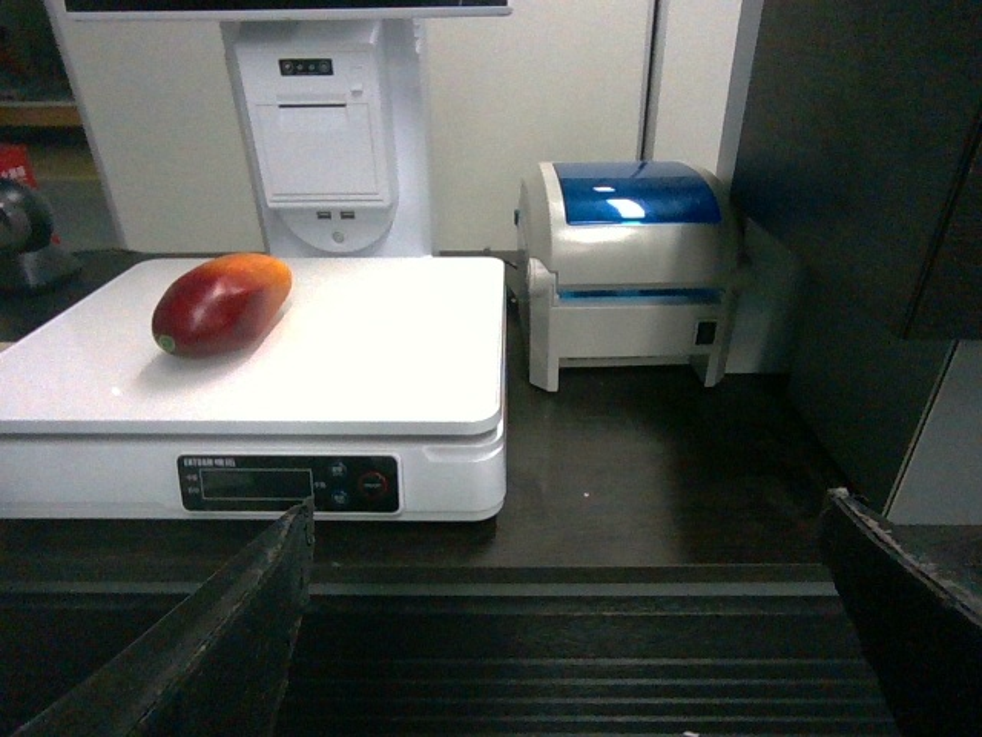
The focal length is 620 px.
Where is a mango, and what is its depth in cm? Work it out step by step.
Pixel: (220, 301)
Endpoints: (152, 319), (291, 291)
Size in the image = sqrt((291 - 152)^2 + (319 - 291)^2) = 142 px
Real size: about 9.5 cm
Distance from the camera = focal length * real size / size in the image = 620 * 9.5 / 142 = 41.5 cm
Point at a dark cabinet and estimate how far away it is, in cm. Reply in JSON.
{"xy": [858, 200], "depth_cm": 30.4}
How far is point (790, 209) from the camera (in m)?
0.383
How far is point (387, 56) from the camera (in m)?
0.569
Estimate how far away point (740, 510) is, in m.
0.408
